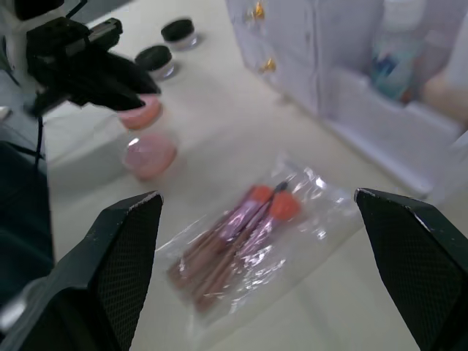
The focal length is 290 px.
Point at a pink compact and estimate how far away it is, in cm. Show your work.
Position in the image: (150, 153)
Opposite edges: (132, 171), (167, 136)
Apparent span = √((167 - 132)² + (171 - 136)²) = 49 px
Real span ≈ 4.9 cm
Depth = focal length × real span / apparent span = 290 × 4.9 / 49 = 29.0 cm
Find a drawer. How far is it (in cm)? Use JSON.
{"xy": [293, 77], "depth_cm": 26.1}
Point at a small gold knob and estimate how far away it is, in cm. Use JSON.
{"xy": [270, 66], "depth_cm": 28.4}
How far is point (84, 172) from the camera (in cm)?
32.5
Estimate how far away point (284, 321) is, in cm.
17.3
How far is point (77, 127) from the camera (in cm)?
38.8
